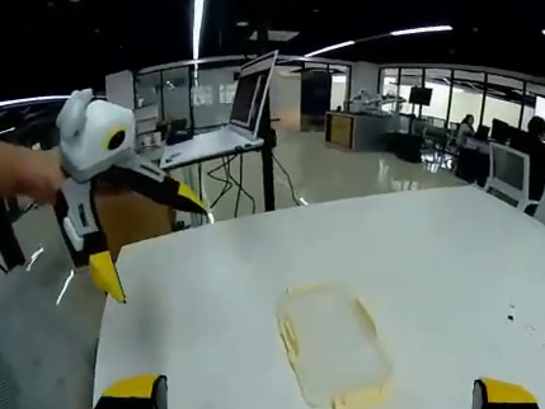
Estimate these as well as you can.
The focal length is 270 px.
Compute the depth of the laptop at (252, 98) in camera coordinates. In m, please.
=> Close to 0.71 m.
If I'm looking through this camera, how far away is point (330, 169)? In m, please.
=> 3.72 m or so.
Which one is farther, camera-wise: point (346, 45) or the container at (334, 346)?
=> Point (346, 45) lies farther out.
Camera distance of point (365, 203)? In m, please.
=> Its depth is about 0.67 m.
